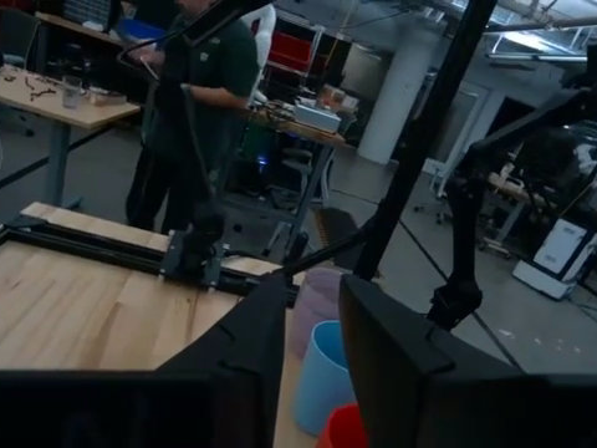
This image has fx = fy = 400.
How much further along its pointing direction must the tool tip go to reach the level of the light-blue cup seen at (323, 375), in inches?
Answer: About 8.5 in
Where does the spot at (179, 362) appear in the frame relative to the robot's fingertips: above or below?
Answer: Below
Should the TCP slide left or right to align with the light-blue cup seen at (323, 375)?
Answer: Right
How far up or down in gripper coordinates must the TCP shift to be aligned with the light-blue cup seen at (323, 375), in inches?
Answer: Down by 8.1 in
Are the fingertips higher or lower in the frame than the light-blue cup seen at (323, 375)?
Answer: Higher
